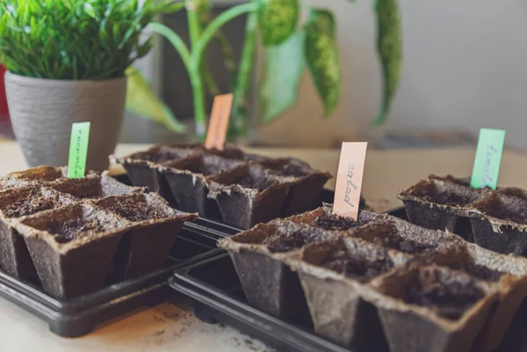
Is the pot cell filled with soil at (72, 247)'s width under 30 mm?
(a) Yes (b) No

(b) No

The plant stem at (244, 76): how wide? Measure in mm.

13 mm

So how far is the plant stem at (244, 76) from the pot cell filled with soil at (72, 247)?
(a) 325 mm (b) 202 mm (c) 523 mm (d) 841 mm

(c) 523 mm

Can you tell how far the pot rim at (61, 81) is from the camera?
(a) 682 mm (b) 980 mm

(a) 682 mm

Between the plant stem at (244, 76) and the pot cell filled with soil at (72, 247), what's closest to the camera?
(a) the pot cell filled with soil (b) the plant stem

(a) the pot cell filled with soil

